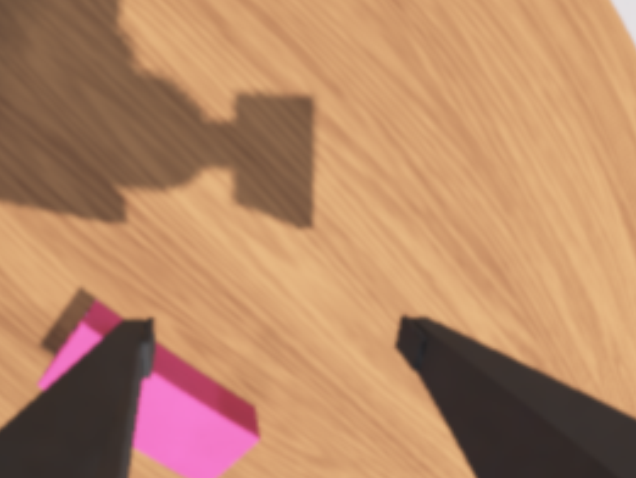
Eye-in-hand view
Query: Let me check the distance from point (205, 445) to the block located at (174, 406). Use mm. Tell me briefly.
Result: About 26 mm.
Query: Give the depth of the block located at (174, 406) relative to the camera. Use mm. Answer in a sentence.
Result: That's 173 mm.
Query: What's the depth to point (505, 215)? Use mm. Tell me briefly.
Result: Roughly 219 mm from the viewpoint.
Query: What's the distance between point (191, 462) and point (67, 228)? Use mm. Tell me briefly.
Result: Just about 122 mm.
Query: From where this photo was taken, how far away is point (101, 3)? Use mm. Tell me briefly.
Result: Depth: 150 mm.
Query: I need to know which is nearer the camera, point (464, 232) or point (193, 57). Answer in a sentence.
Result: Point (193, 57) is in front.
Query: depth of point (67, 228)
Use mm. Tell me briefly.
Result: Estimated at 169 mm.
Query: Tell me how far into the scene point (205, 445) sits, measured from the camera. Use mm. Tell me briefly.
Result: 181 mm or so.
